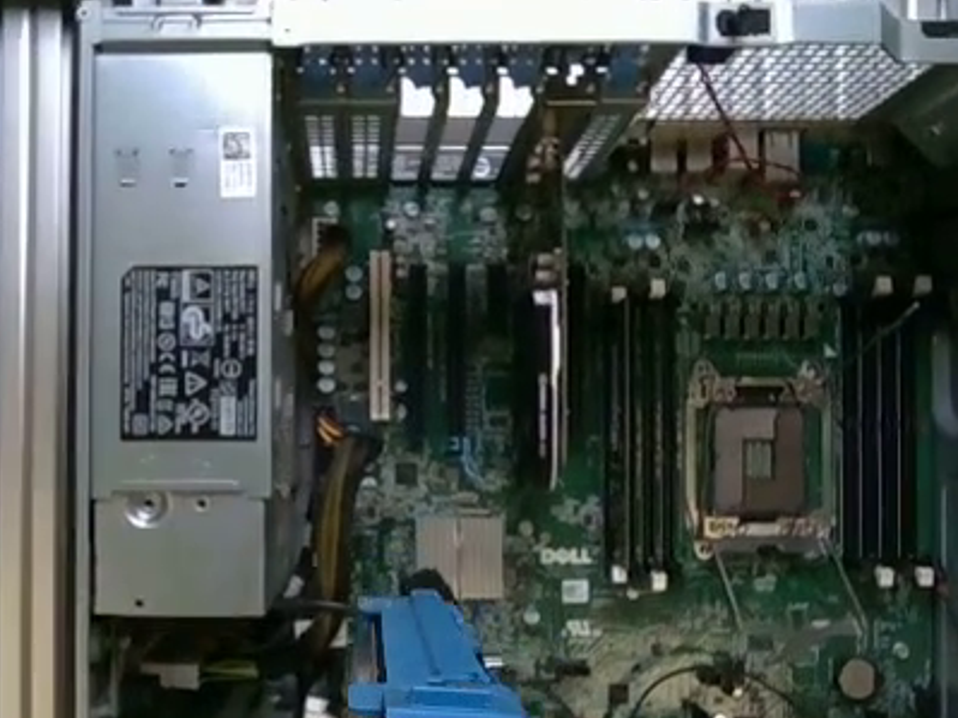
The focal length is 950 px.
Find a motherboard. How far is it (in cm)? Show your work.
Position in the image: (639, 390)
Opposite edges: (619, 155), (630, 705)
Size in the image = sqrt((630 - 619)^2 + (705 - 155)^2) = 550 px
Real size ≈ 28.6 cm
Depth = focal length * real size / size in the image = 950 * 28.6 / 550 = 49.4 cm
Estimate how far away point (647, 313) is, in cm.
48.4
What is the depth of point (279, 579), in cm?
39.4
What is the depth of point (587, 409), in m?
0.490
